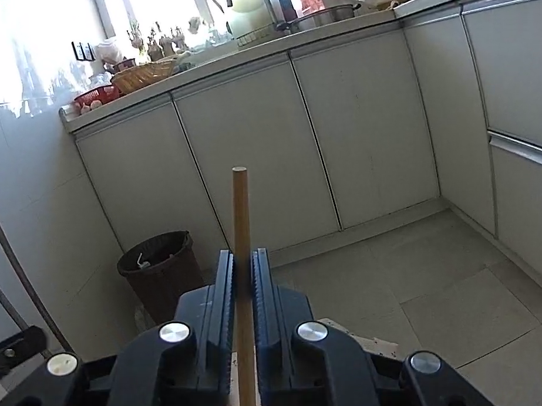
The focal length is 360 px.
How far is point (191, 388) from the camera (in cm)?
6.5
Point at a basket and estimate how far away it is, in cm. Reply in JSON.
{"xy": [138, 77], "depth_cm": 122.2}
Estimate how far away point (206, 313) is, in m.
0.09
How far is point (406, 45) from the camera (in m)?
1.06
